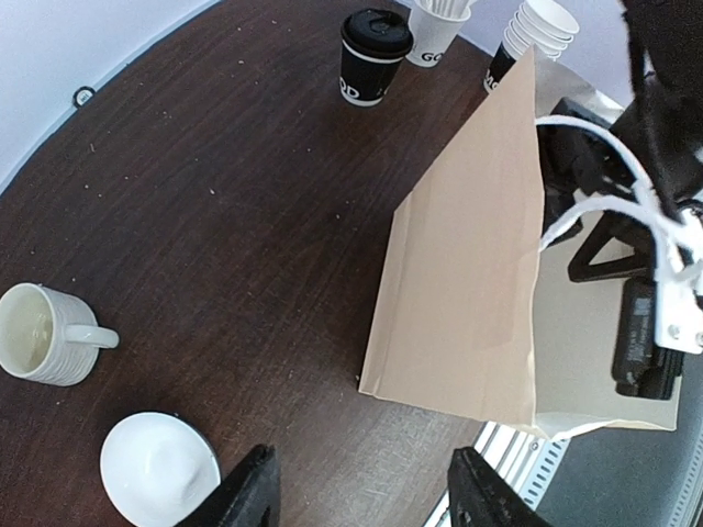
Kindly provide the distance between the bowl at pixel (154, 467) and the spot at pixel (152, 329).
A) 27.9 centimeters
B) 14.4 centimeters
=> B)
How big is the depth gap between the spot at pixel (125, 332) and the bowl at pixel (154, 467)?
A) 3.1 centimeters
B) 4.7 centimeters
C) 7.0 centimeters
=> B)
Checking: how far is the spot at pixel (154, 48) from my camera right now?
A) 45.1 centimeters
B) 75.3 centimeters
C) 27.0 centimeters
D) 16.2 centimeters
=> A)
Now determine: the spot at pixel (126, 247) or the spot at pixel (250, 458), which is farther from the camera?
A) the spot at pixel (250, 458)
B) the spot at pixel (126, 247)
=> B)
Which is the closer of the two, the spot at pixel (592, 276) or the spot at pixel (152, 329)?
A) the spot at pixel (592, 276)
B) the spot at pixel (152, 329)
=> A)
